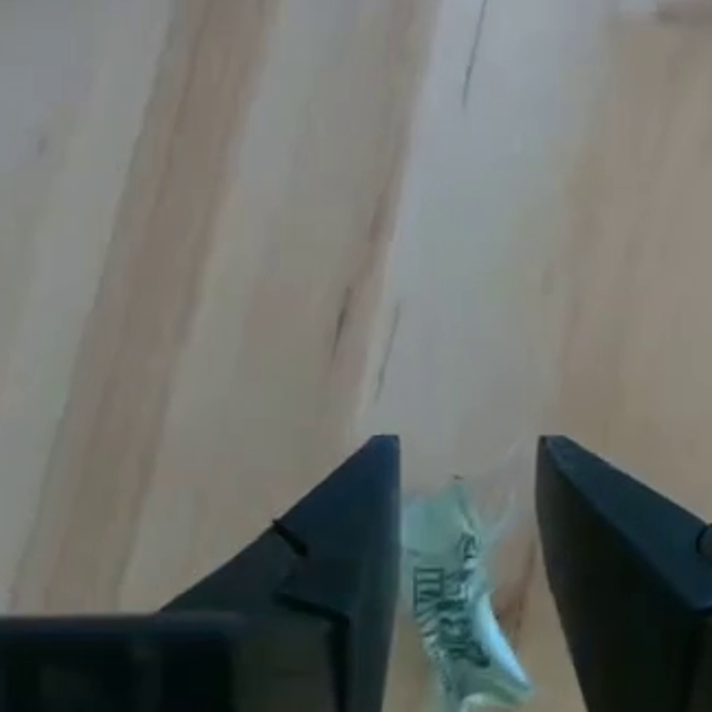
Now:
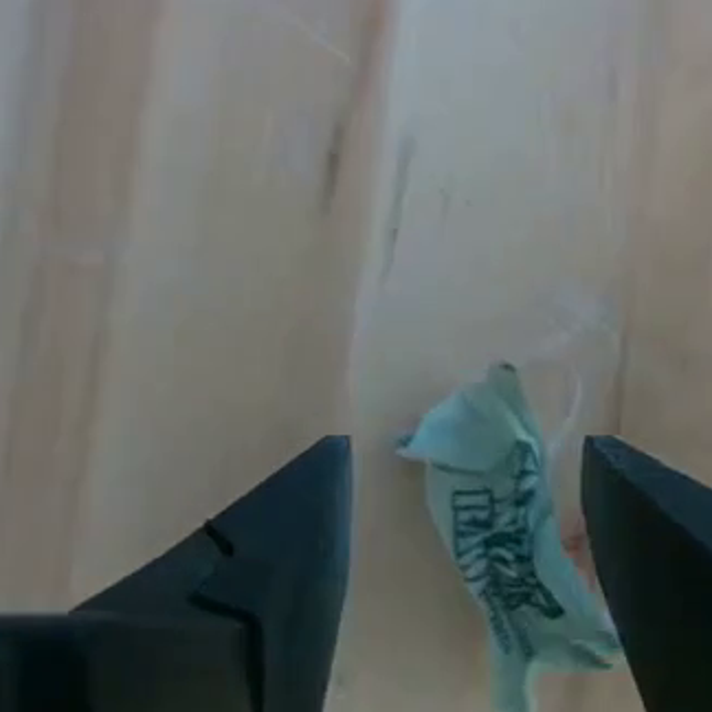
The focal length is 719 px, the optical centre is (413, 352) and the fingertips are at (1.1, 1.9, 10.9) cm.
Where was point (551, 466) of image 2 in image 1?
[488, 552]
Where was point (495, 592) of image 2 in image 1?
[442, 645]
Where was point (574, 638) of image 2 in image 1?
[497, 682]
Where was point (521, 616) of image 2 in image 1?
[459, 666]
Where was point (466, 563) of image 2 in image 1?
[422, 622]
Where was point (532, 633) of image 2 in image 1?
[467, 678]
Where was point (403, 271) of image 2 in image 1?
[388, 400]
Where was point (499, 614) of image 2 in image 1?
[444, 662]
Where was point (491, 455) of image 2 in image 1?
[444, 543]
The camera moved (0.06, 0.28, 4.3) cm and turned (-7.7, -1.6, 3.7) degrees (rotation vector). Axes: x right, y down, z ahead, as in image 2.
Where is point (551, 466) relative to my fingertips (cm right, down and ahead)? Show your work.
In image 1: (488, 552)
Lens distortion: small
Without the rotation = (488, 552) rotated by (7.7, 1.6, -3.7) degrees = (515, 446)
Shift in x = 515 - 551 = -36 px
Pixels from centre = 515 - 413 = 102 px
Depth = (focal length · move right - pixels from centre · move ahead) / shift = (719 · 0.06 - 102 · 4.3) / (-36) = (43.14 - 438.6) / (-36) = -395.46 / (-36) = 11.0 cm
Right of the camera = (x - centre x) · depth / focal length = (551 - 413) · 11.0 / 719 = 2.1 cm
Down from the camera = (y - centre y) · depth / focal length = (466 - 352) · 11.0 / 719 = 1.7 cm
From the fingertips = (right, down, depth) - fingertips = (2.1, 1.7, 11.0) - (1.1, 1.9, 10.9) = (1.0, -0.2, 0.1) cm
Would closing now pinch that exact spot? yes
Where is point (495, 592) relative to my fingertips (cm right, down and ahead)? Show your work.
In image 1: (442, 645)
Lens distortion: small
Without the rotation = (442, 645) rotated by (7.7, 1.6, -3.7) degrees = (475, 535)
Shift in y = 535 - 592 = -57 px
Pixels from centre = 535 - 352 = 183 px
Depth = (focal length · move down - pixels from centre · move ahead) / shift = (719 · 0.28 - 183 · 4.3) / (-57) = (201.32 - 786.9) / (-57) = -585.58 / (-57) = 10.3 cm
Right of the camera = (x - centre x) · depth / focal length = (495 - 413) · 10.3 / 719 = 1.2 cm
Down from the camera = (y - centre y) · depth / focal length = (592 - 352) · 10.3 / 719 = 3.4 cm
From the fingertips = (right, down, depth) - fingertips = (1.2, 3.4, 10.3) - (1.1, 1.9, 10.9) = (0.1, 1.5, -0.6) cm
Would closing now pinch that exact spot? maybe
